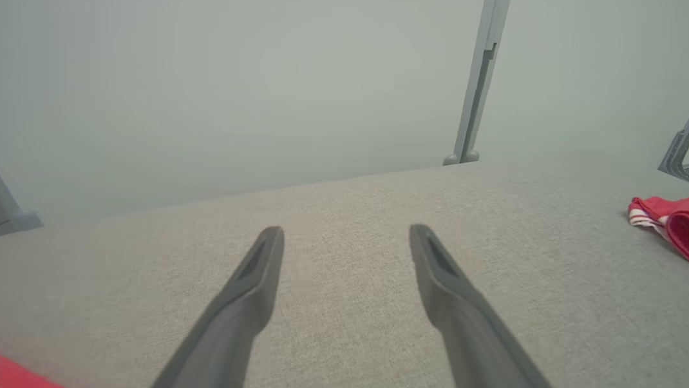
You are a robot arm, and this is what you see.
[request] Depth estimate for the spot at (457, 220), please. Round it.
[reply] Approximately 33 cm
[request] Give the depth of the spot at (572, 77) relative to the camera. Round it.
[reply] Approximately 84 cm
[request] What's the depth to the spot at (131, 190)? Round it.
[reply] Approximately 65 cm
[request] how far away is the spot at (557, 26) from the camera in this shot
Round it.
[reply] Approximately 75 cm
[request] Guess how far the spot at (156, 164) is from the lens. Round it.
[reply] Approximately 64 cm
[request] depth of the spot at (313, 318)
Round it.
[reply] Approximately 22 cm
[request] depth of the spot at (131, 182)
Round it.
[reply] Approximately 64 cm
